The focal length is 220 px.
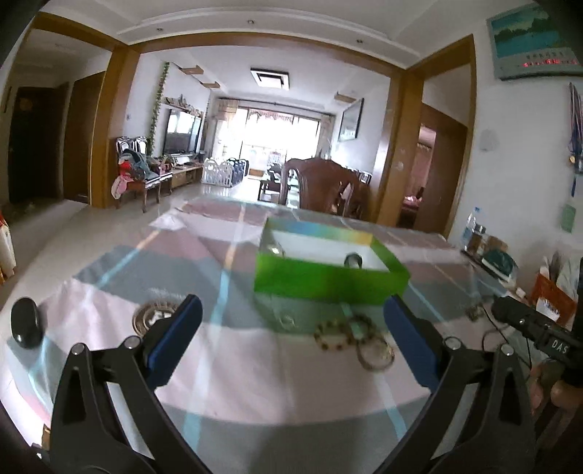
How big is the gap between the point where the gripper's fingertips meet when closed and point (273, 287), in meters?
0.213

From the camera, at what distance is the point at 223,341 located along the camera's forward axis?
23.8cm

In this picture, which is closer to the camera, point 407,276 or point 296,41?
point 407,276

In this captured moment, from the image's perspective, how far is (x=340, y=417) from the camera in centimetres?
16.5

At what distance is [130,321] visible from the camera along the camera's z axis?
0.706ft

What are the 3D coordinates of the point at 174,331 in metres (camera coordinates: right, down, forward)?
(-0.048, 0.040, 0.075)

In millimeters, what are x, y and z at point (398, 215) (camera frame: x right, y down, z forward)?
(1225, -189, 2383)

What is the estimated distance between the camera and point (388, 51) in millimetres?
1657

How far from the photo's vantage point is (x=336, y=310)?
343 mm

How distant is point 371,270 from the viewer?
33.5 centimetres

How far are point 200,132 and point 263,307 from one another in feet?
19.040

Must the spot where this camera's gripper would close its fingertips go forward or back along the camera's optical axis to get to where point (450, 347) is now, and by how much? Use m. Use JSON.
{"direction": "back", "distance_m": 0.073}

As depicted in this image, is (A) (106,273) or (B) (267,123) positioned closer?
(A) (106,273)

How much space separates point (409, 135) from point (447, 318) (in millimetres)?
2364

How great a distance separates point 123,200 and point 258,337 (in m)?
3.455

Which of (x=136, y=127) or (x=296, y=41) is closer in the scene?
(x=296, y=41)

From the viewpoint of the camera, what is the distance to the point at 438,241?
2.967ft

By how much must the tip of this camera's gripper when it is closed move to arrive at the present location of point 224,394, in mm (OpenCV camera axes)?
(-67, 126, 41)

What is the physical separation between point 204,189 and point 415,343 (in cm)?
465.5

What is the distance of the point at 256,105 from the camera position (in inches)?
197.06

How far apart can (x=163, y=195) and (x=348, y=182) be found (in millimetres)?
3338

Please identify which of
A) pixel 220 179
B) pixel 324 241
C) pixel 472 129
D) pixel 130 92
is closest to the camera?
pixel 324 241

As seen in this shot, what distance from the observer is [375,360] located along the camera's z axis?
0.809ft

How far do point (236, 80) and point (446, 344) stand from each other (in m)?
5.427

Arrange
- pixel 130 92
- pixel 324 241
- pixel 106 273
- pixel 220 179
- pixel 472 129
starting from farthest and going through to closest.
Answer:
pixel 220 179
pixel 130 92
pixel 472 129
pixel 324 241
pixel 106 273

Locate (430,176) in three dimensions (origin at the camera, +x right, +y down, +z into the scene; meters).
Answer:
(2.228, -0.890, 3.030)

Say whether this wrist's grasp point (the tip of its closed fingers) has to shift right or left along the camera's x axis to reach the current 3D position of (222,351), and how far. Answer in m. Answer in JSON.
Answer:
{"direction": "left", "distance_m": 0.080}
